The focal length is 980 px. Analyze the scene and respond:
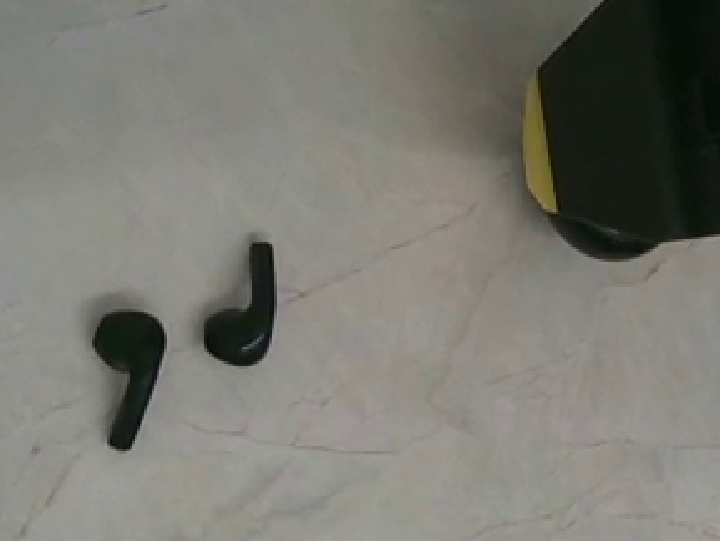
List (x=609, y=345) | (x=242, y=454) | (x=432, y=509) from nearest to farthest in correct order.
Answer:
(x=242, y=454) → (x=432, y=509) → (x=609, y=345)

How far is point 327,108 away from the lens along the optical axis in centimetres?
27.1

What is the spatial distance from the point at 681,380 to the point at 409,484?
10.9 cm

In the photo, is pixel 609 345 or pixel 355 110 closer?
pixel 355 110

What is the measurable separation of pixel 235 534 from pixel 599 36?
151 mm

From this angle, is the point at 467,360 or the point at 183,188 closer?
the point at 183,188

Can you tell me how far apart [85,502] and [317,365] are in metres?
0.068

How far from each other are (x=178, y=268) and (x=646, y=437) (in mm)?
162

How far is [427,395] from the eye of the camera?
276 millimetres

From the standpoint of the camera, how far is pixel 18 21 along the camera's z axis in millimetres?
237

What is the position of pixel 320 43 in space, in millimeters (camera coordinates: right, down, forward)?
(-10, -61, 272)

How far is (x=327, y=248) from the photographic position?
26.7cm

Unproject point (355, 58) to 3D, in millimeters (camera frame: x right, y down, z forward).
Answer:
(-1, -59, 277)

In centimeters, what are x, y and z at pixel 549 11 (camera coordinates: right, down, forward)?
(6.0, -8.1, 31.0)

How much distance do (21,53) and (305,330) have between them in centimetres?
9.5

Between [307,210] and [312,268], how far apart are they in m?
0.015

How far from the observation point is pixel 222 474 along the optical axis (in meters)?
0.247

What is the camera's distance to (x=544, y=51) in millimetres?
307

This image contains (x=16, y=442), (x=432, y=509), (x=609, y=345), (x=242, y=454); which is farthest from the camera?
(x=609, y=345)

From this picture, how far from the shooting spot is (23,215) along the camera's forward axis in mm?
233

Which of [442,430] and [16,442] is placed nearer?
[16,442]

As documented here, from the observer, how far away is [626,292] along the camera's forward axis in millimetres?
313

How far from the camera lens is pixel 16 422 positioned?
0.227 metres
